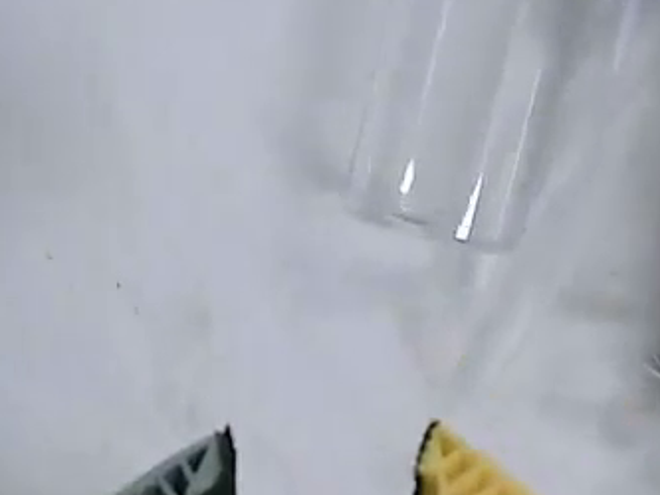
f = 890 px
Given 20 cm, is pixel (220, 470) nearer the camera than that?
Answer: Yep
How far does pixel (72, 74) sit from pixel (220, 470)? Roughly is fine. Answer in a sentence.
Answer: The 3D distance between pixel (220, 470) and pixel (72, 74) comes to 14 cm.
From the camera, how far is pixel (72, 74)? Roughly is fine. Answer in a sentence.
Answer: Seen from the camera, pixel (72, 74) lies at a depth of 23 cm.
